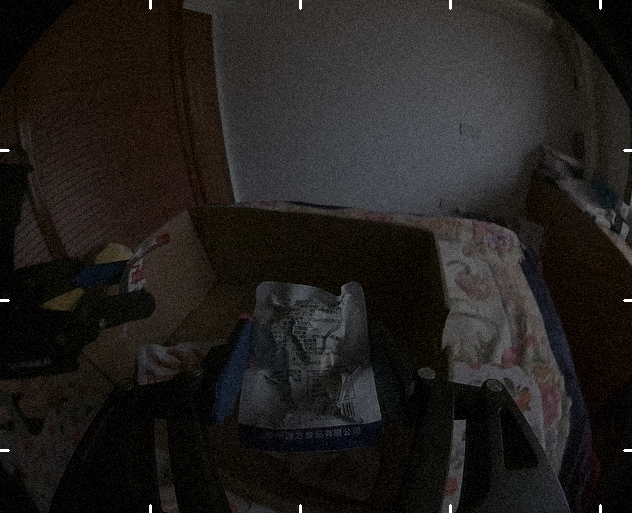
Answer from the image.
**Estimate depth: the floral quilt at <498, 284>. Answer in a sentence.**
It's about 2.1 feet away.

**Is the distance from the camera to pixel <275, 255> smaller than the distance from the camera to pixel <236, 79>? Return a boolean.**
True

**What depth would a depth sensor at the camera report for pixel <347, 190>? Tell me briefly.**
6.0 feet or so.

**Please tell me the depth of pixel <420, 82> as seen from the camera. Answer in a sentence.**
I'd estimate 3.8 feet.

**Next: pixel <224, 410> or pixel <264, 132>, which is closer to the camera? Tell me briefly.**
Going with pixel <224, 410>.

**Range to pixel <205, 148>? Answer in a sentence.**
The depth is 5.3 feet.

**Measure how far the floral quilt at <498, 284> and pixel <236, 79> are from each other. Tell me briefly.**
~7.1 feet

